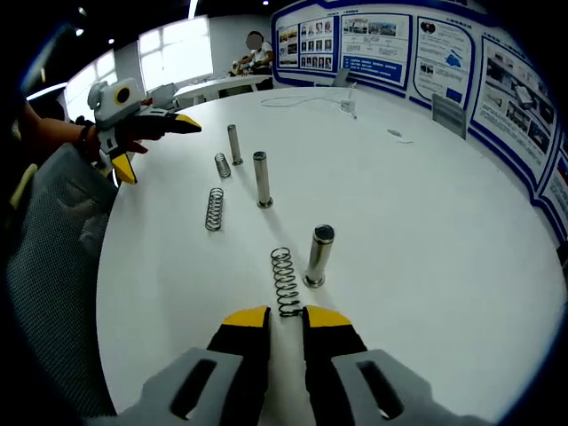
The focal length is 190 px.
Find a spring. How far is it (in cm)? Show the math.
Position in the image: (285, 279)
Edges: (274, 284), (295, 280)
Span in the image = √((295 - 274)² + (284 - 280)²) = 21 px
Physical span ≈ 1.6 cm
Distance = focal length × physical span / span in the image = 190 × 1.6 / 21 = 14.5 cm
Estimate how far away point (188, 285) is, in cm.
13.3
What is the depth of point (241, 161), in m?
0.257
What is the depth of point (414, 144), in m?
0.338
